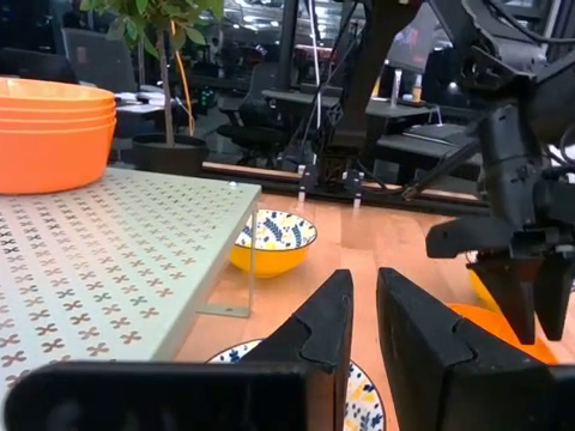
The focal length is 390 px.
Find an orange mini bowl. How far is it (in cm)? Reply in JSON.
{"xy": [4, 162], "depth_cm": 25.3}
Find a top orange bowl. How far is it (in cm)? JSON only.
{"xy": [43, 99], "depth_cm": 25.4}
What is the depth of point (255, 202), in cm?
31.9
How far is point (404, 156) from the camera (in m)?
1.12
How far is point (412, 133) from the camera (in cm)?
127.1
